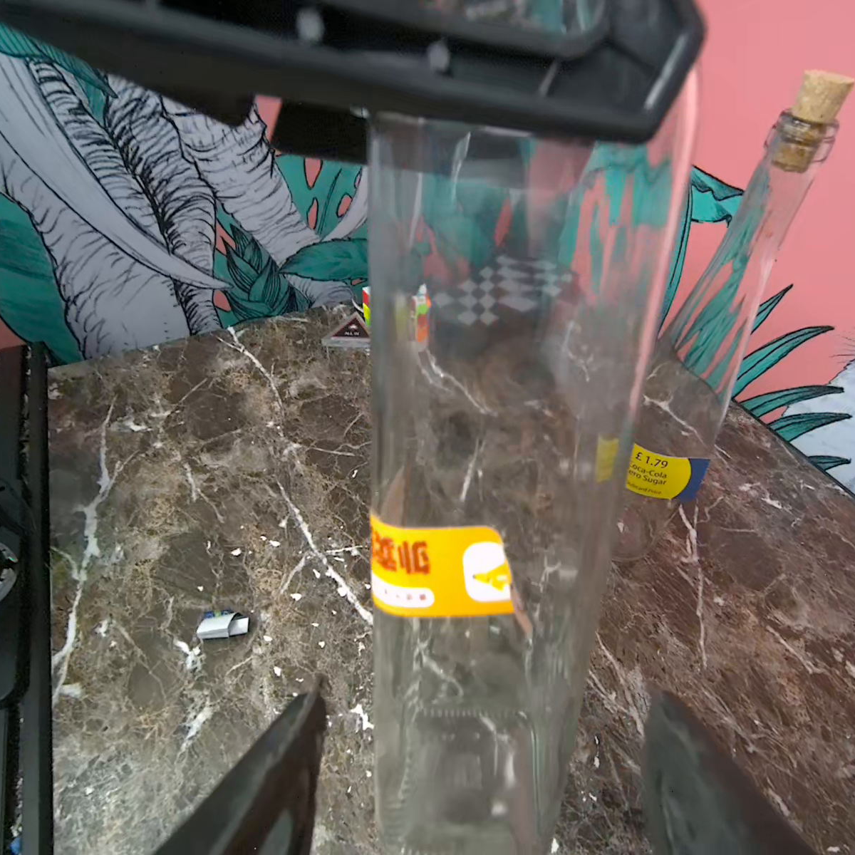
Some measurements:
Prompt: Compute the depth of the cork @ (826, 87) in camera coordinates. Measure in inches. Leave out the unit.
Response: 8

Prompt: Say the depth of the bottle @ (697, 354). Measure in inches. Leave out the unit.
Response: 12

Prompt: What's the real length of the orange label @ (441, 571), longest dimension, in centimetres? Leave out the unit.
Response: 3

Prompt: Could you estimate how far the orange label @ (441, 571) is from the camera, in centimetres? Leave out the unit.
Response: 9

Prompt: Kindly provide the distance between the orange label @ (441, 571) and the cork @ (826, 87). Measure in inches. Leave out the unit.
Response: 10

